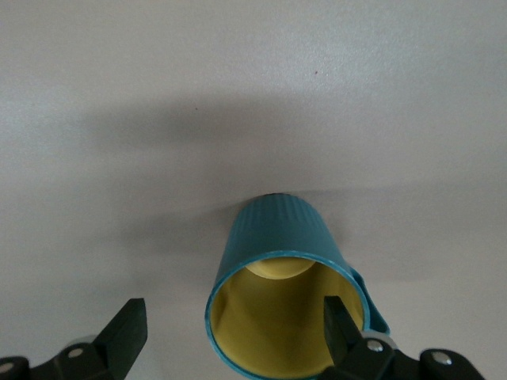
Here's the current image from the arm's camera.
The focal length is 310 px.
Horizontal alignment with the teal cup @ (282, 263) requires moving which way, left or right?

Right

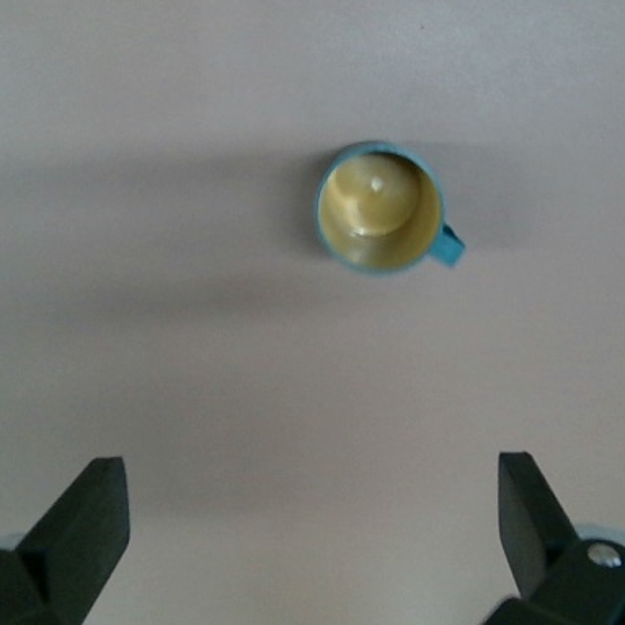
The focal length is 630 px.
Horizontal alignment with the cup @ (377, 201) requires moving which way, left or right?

Right

